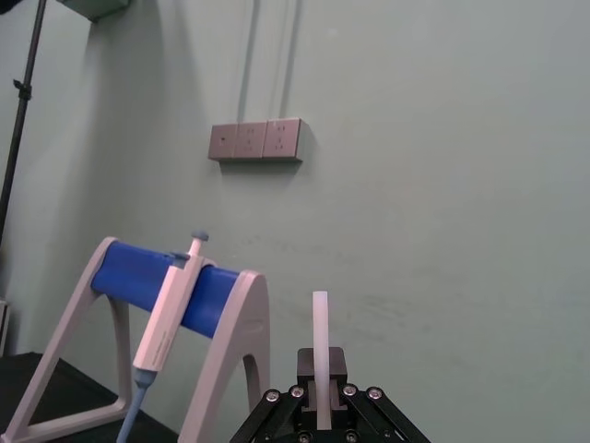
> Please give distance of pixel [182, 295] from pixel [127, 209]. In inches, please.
It comes to 34 in.
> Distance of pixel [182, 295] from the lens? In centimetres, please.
About 37 cm.
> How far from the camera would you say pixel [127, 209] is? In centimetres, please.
It's 112 cm away.
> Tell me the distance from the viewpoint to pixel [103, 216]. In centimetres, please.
Depth: 119 cm.
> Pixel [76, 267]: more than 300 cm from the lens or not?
Nope
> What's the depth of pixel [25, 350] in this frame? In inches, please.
Around 54 in.
